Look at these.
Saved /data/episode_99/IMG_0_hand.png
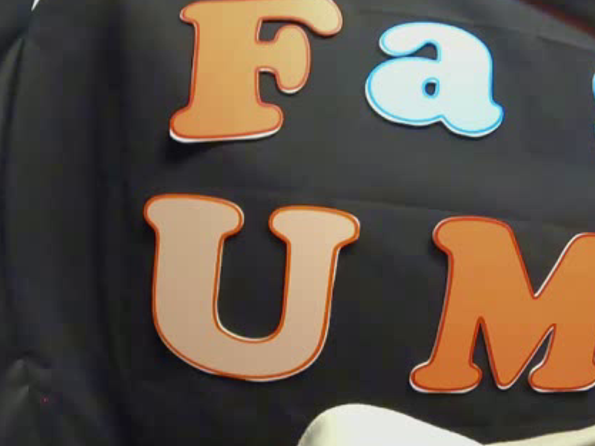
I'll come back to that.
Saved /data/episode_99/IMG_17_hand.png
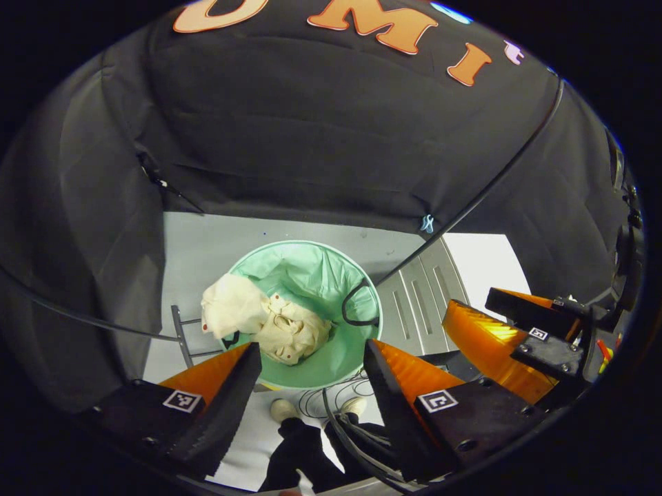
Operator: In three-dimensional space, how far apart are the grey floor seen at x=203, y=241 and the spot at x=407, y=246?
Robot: Around 1.23 meters.
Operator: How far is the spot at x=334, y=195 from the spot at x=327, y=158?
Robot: approx 0.25 meters
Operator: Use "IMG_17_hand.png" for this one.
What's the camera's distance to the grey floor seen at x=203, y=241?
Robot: Looks like 0.98 meters.
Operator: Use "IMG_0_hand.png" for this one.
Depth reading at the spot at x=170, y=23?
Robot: The camera is 0.77 meters from the spot at x=170, y=23.
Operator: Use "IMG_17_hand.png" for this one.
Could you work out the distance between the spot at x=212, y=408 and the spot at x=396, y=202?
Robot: They're about 1.18 meters apart.
